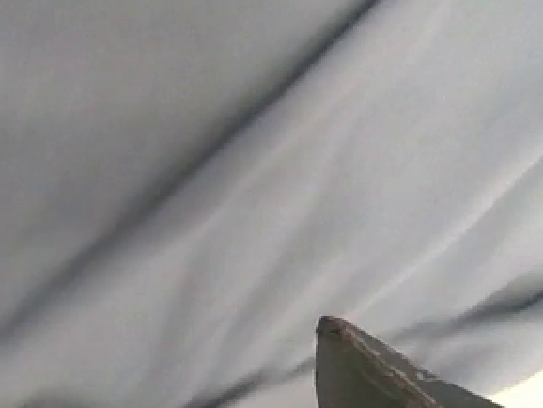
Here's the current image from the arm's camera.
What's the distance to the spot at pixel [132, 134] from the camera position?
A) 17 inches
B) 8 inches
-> B
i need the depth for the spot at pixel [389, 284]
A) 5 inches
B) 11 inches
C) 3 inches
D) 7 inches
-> B
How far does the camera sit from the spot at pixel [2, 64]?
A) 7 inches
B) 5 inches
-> A
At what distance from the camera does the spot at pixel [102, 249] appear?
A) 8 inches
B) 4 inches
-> A
